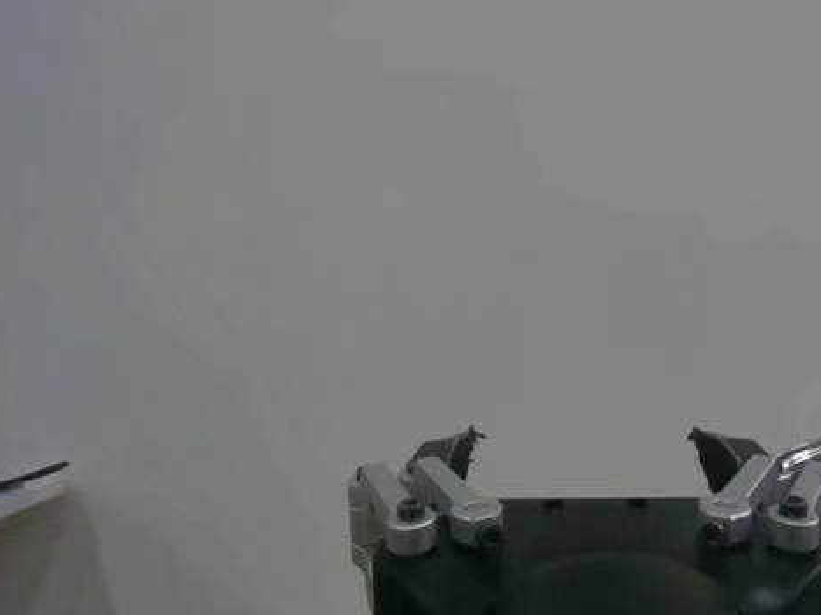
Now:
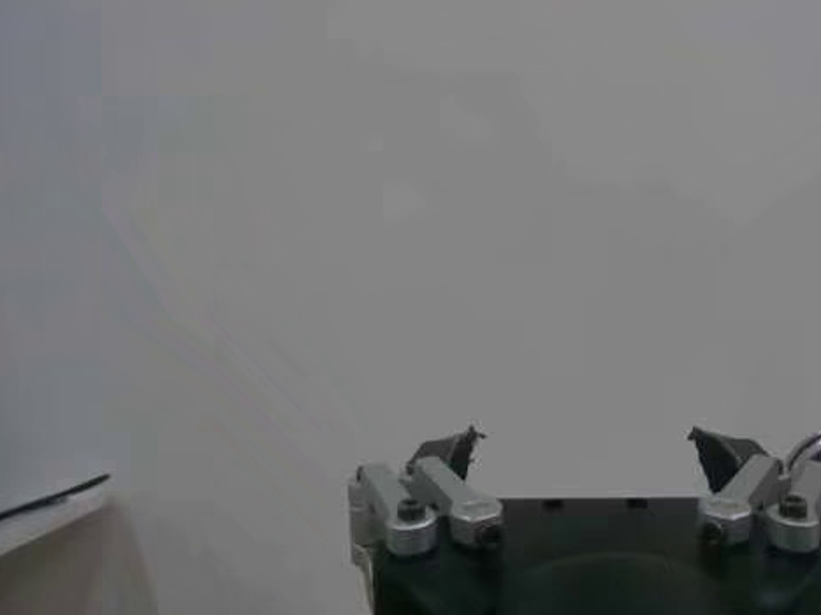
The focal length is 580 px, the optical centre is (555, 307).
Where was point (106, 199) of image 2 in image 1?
[81, 185]
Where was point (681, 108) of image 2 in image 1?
[663, 127]
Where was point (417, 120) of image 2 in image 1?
[402, 124]
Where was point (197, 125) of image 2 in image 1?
[179, 116]
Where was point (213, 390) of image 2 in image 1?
[181, 383]
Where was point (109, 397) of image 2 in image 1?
[74, 385]
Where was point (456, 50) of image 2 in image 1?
[444, 56]
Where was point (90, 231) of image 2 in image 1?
[63, 216]
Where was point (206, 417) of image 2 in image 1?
[172, 410]
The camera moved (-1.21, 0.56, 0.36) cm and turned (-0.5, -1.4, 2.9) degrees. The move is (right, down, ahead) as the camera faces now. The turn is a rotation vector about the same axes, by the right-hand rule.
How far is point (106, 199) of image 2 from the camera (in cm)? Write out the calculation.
In image 1: (81, 185)
Lens distortion: small
Corrected for the turn = (81, 185) rotated by (0.5, 1.4, -2.9) degrees = (98, 206)
Disparity in x = 98 - 106 = -8 px, too small to triangulate
Depth by eye ~ 62.1 cm
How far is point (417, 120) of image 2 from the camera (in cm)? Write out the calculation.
In image 1: (402, 124)
Lens distortion: small
Corrected for the turn = (402, 124) rotated by (0.5, 1.4, -2.9) degrees = (408, 127)
Disparity in x = 408 - 417 = -9 px, too small to triangulate
Depth by eye ~ 60.5 cm
